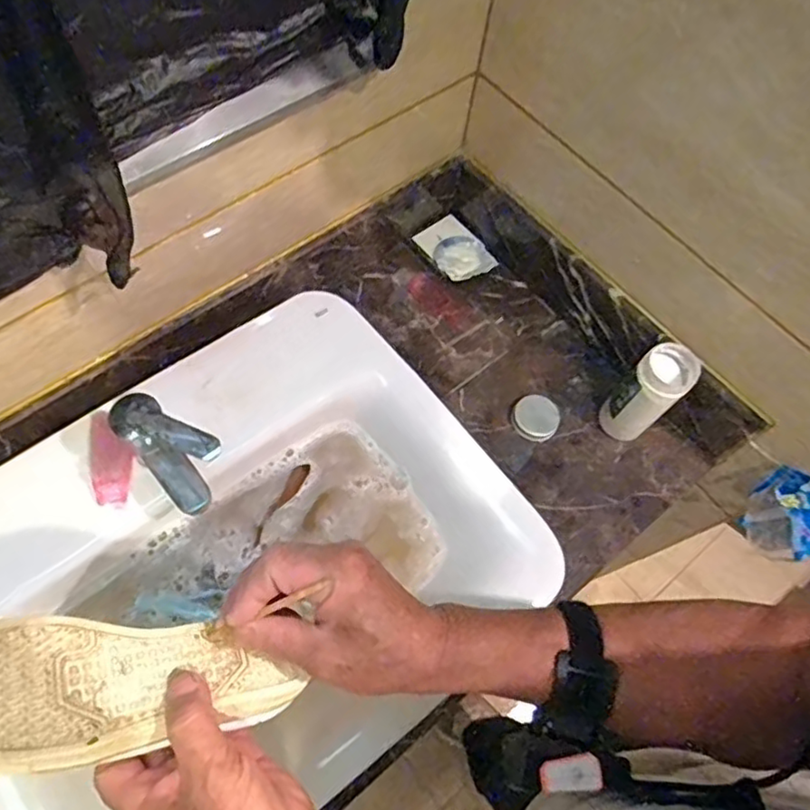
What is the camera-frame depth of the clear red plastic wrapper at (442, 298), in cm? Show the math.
Opposite edges: (398, 271), (471, 328)
Real size across the view ≈ 12.9 cm
Size in pixels = √((471 - 398)² + (328 - 271)²) = 93 px
Focal length ≈ 630 px
Depth = focal length · real size / size in pixels = 630 · 12.9 / 93 = 87.4 cm
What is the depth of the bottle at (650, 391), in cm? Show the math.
Opposite edges: (606, 434), (690, 350)
Real size across the view ≈ 14.1 cm
Size in pixels = √((690 - 606)² + (434 - 350)²) = 119 px
Depth = focal length · real size / size in pixels = 630 · 14.1 / 119 = 74.6 cm
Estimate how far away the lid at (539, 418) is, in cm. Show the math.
Opposite edges: (510, 418), (561, 418)
Real size across the view ≈ 6.4 cm
Size in pixels = 561 - 510 = 51 px
Depth = focal length · real size / size in pixels = 630 · 6.4 / 51 = 79.1 cm
